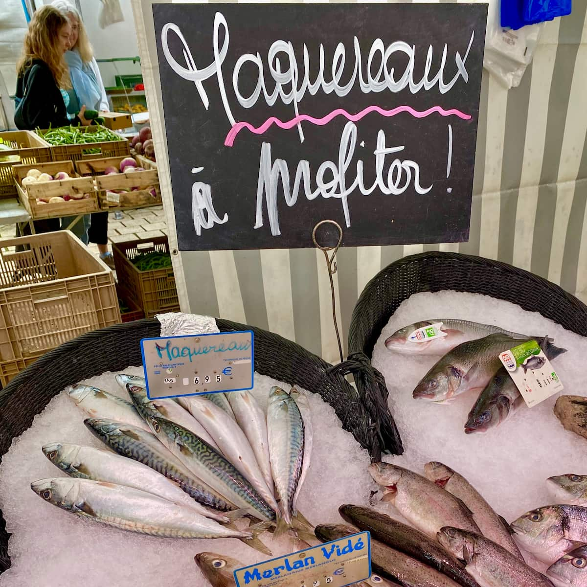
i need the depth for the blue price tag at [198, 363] ~1008 mm.
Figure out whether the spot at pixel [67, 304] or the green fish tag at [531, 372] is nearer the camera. The green fish tag at [531, 372].
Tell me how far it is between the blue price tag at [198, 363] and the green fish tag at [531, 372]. ~472 mm.
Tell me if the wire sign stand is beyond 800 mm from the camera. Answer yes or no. Yes.
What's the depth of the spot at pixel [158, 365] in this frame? ~996 mm.
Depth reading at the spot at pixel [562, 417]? ~1086 mm.
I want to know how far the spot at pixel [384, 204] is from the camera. ~1082 mm.
